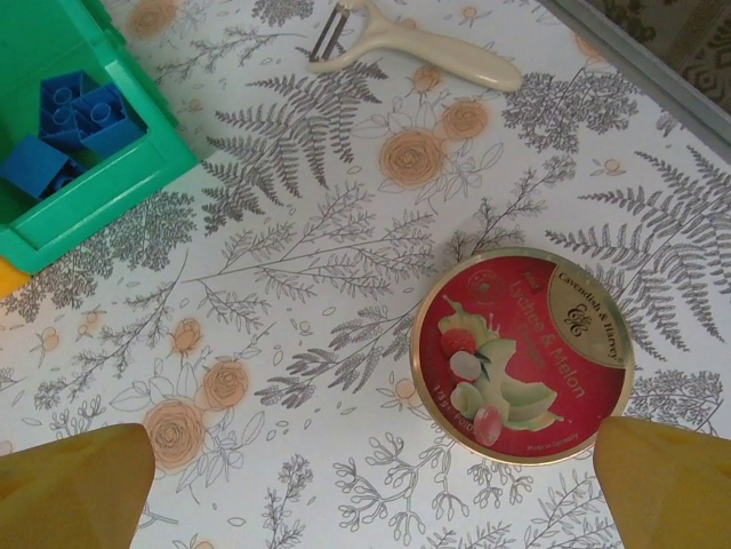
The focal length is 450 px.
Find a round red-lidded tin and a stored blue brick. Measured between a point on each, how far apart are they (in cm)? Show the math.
Round red-lidded tin: at (523, 355), depth ≈ 20.1 cm
Stored blue brick: at (37, 168), depth ≈ 27.1 cm
Difference in the image plane ≈ 29.2 cm
Depth difference = 27.1 - 20.1 = 7.0 cm
Distance = √(difference in the image plane² + depth difference²) = √(29.2² + 7.0²) = 30.0 cm
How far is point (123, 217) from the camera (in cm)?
29.6
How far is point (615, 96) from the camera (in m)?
0.267
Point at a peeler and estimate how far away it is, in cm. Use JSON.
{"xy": [460, 57], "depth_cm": 27.0}
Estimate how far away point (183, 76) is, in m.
0.319
